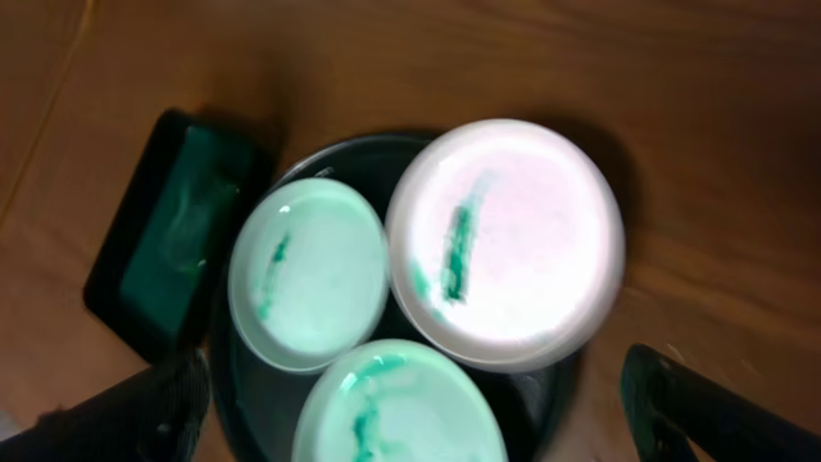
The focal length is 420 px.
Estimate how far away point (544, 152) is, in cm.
30.6
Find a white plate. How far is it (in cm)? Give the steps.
Pixel: (512, 243)
Opposite edges: (492, 119), (521, 371)
Span in pixels = √((521 - 492)² + (371 - 119)²) = 254 px
Real span ≈ 19.1 cm
Distance = focal length × real span / span in pixels = 420 × 19.1 / 254 = 31.6 cm
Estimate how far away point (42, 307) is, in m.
0.623
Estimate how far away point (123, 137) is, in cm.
61.9
